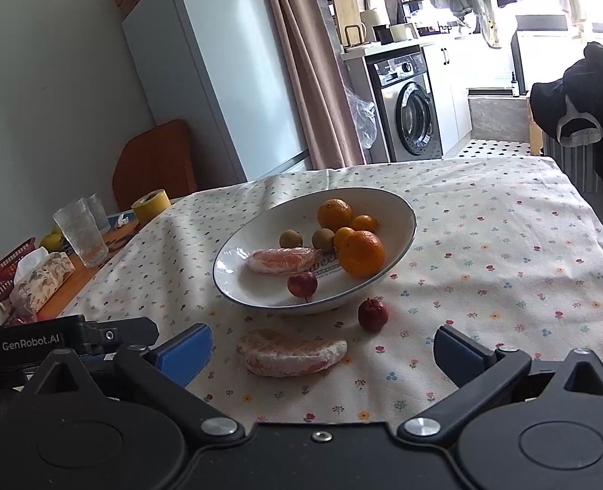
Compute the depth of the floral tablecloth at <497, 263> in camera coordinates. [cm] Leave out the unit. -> 26.9
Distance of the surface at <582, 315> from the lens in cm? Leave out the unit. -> 18.9
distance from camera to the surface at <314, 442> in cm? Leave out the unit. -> 5.3
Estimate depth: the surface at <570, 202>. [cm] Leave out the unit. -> 30.0
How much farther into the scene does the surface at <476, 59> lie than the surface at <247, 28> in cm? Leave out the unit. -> 113.9
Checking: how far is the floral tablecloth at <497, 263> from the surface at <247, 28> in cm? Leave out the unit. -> 116.1
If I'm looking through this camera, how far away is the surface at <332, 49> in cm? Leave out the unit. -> 122.0
